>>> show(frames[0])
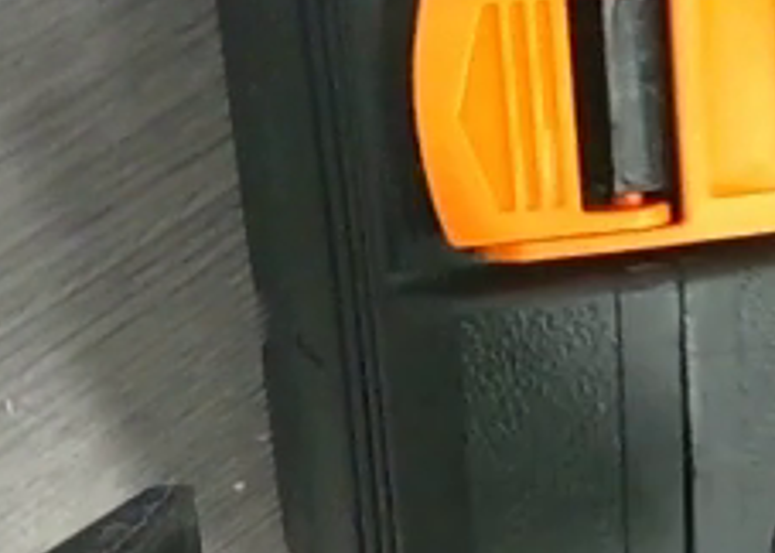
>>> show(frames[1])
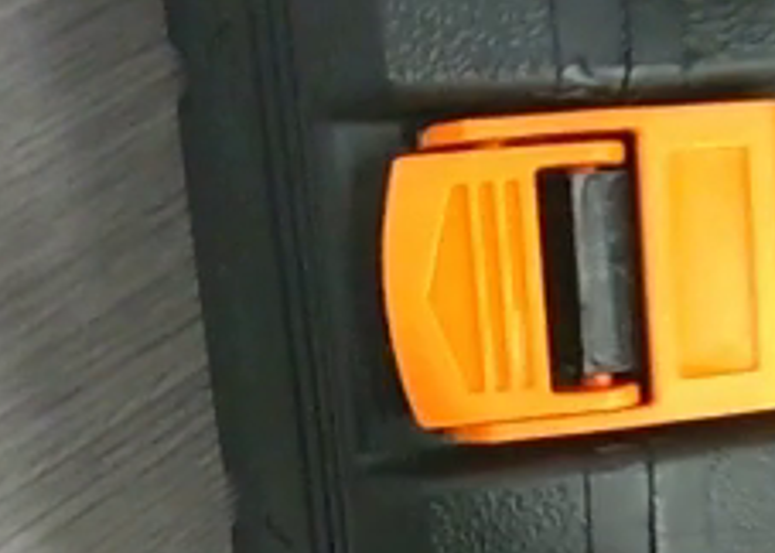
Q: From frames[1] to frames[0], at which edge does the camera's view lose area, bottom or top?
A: top
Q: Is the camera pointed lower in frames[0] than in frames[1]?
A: yes
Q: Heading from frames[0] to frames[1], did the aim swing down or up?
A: up
